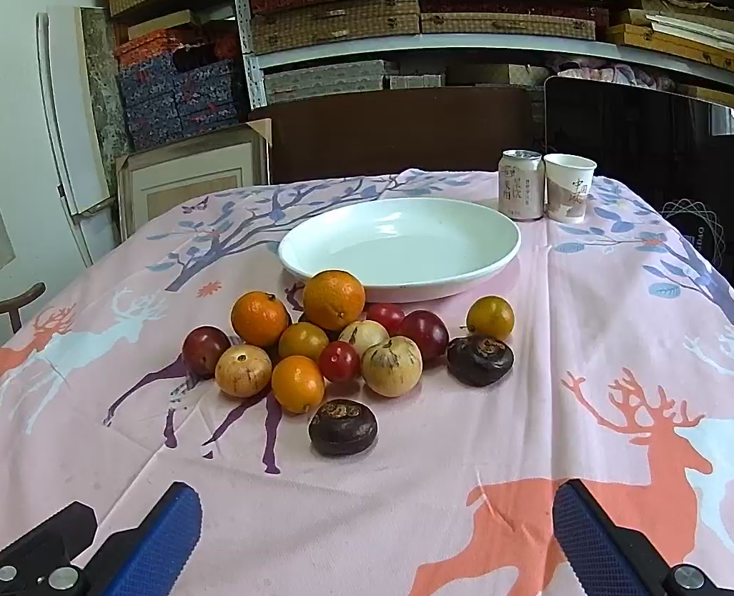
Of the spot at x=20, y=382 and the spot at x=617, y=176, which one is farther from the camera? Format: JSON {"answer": "spot at x=617, y=176"}
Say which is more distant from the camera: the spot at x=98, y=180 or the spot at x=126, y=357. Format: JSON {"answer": "spot at x=98, y=180"}
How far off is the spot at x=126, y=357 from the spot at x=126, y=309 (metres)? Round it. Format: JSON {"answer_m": 0.11}
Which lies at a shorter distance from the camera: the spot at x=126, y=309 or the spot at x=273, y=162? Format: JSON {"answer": "spot at x=126, y=309"}
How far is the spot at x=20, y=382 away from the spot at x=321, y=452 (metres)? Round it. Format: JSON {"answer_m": 0.35}
